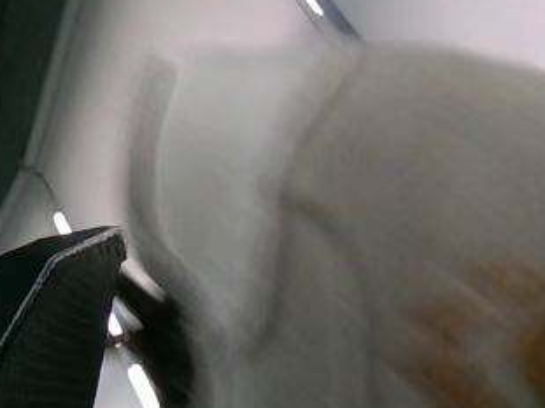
The photo places point (183,142) at a depth of 84 millimeters.
Measured from the camera, the closer of point (104,249) and point (381,391) is point (381,391).
Point (477,95) lies at a distance from point (226,356) of about 41 millimeters.
Point (226,356) is at a depth of 72 millimeters.
Point (477,95) lies at roughly 78 millimeters from the camera.
The actual distance between point (290,167) and point (183,142) is close to 17 millimeters.
